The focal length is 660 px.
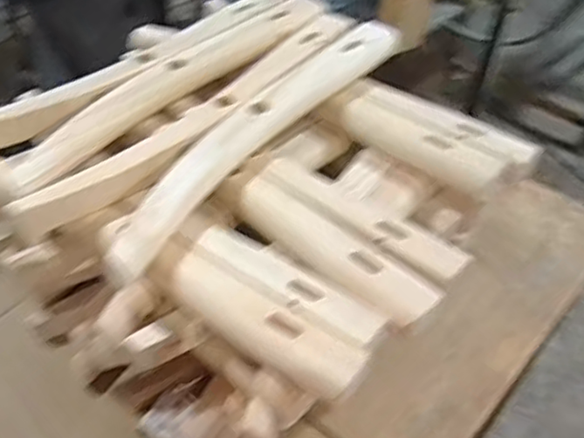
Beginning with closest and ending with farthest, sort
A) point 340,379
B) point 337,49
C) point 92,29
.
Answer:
point 340,379 → point 337,49 → point 92,29

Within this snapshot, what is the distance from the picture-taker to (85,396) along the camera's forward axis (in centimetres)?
64.5

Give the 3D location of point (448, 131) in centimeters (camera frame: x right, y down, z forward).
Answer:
(15.4, -8.7, 68.6)

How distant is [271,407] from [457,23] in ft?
5.635

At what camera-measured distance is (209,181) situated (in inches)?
23.44

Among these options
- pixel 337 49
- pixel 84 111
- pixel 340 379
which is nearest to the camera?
pixel 340 379

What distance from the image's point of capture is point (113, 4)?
1.365m

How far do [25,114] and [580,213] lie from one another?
2.299 ft

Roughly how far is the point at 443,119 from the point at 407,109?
39 millimetres

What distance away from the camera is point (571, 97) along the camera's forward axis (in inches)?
103.67

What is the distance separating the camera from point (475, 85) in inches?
90.69

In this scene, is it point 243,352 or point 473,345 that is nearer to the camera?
point 243,352

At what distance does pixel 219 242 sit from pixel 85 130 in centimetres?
19.2

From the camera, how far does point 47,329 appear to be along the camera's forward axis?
0.677 meters

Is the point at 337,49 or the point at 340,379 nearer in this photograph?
the point at 340,379

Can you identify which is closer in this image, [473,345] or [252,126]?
[252,126]

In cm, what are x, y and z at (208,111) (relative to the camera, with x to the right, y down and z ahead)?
(-8.2, -10.4, 63.4)

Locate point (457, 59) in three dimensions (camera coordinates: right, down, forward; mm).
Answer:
(592, -575, 2507)

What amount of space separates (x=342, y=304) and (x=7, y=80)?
7.858 feet

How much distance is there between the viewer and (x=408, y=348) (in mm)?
731

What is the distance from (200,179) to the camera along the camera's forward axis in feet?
1.925

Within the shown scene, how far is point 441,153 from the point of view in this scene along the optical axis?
0.672 m

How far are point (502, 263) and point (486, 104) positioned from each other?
1.631 meters
